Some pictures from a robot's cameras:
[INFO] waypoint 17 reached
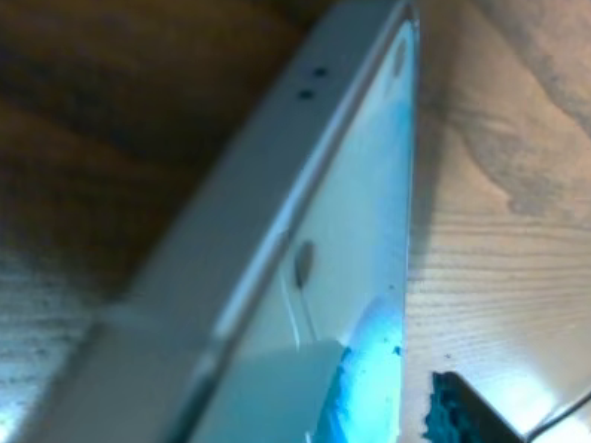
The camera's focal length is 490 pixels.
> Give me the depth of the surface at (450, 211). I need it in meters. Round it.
0.09 m
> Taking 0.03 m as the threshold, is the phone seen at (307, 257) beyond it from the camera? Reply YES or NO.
YES
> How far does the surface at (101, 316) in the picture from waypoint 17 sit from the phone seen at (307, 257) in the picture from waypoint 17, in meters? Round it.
0.03 m
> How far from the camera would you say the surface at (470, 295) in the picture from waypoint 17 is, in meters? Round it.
0.13 m
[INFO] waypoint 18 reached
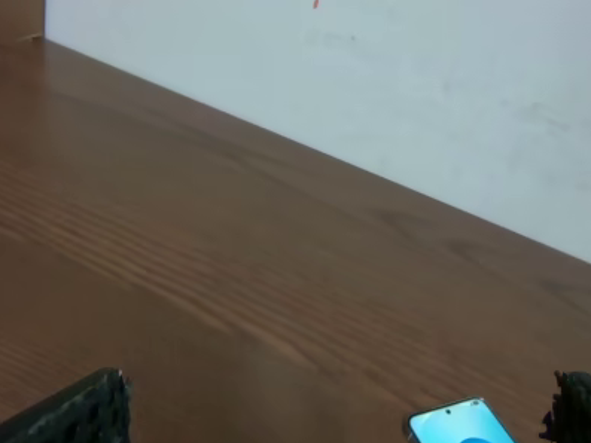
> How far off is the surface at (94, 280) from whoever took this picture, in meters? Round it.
0.33 m
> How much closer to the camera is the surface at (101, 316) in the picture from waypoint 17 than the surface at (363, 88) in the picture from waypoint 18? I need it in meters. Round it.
0.52 m
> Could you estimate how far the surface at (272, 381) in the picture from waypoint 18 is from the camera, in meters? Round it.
0.30 m
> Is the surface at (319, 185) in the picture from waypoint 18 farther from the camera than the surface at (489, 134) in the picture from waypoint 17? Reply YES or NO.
YES
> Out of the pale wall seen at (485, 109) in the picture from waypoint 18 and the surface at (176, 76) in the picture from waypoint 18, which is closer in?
the pale wall seen at (485, 109) in the picture from waypoint 18
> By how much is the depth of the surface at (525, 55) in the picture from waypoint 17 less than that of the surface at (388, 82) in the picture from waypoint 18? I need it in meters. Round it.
0.49 m
